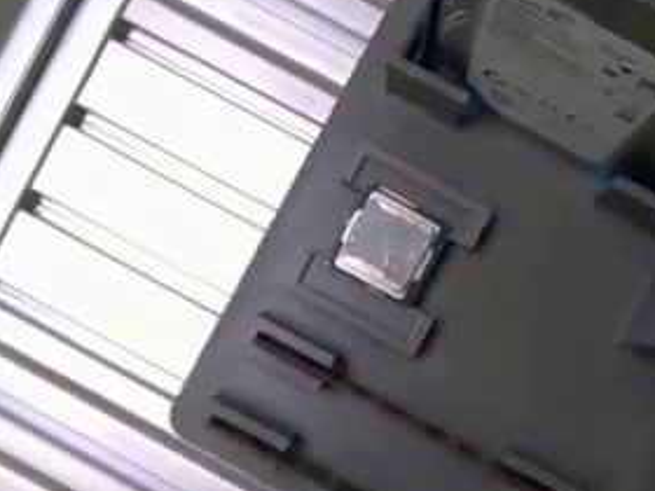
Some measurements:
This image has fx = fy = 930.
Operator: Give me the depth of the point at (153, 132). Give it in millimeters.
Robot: 385 mm.
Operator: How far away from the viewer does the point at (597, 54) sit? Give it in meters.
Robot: 0.265 m.
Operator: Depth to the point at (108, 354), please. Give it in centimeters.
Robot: 37.8 cm.
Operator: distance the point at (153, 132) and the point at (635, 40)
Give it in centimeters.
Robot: 20.5 cm.
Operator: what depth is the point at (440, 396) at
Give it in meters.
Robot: 0.359 m.
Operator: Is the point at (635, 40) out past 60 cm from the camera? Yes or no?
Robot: No.
